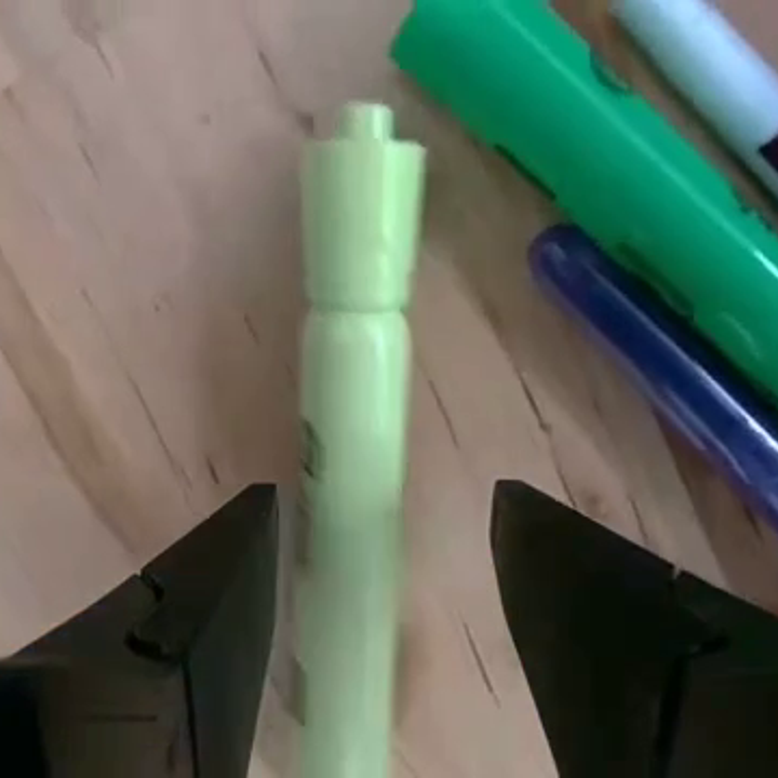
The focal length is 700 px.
Operator: How far are the pincers' tips from the pale yellow-green highlighter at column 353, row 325 (cm)?
Robot: 3.2
